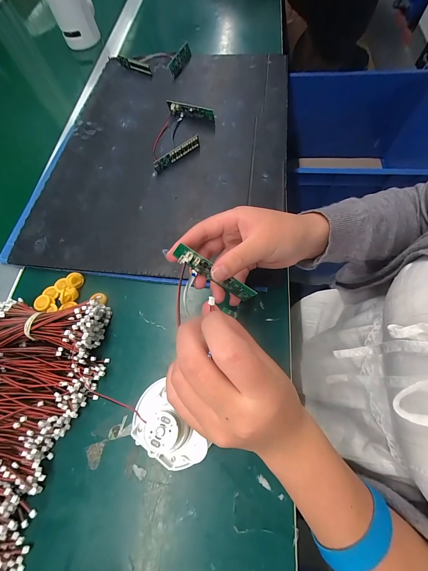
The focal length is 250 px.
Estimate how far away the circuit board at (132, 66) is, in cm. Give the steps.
Endpoints: (116, 59), (151, 70)
True size ≈ 6.9 cm
Apparent size = √((151 − 116)² + (70 − 59)²) = 37 px
Depth = focal length × true size / apparent size = 250 × 6.9 / 37 = 46.6 cm
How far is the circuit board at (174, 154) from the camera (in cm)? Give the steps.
Endpoints: (154, 168), (199, 140)
True size ≈ 8.0 cm
Apparent size = √((199 − 154)² + (168 − 140)²) = 53 px
Depth = focal length × true size / apparent size = 250 × 8.0 / 53 = 37.7 cm
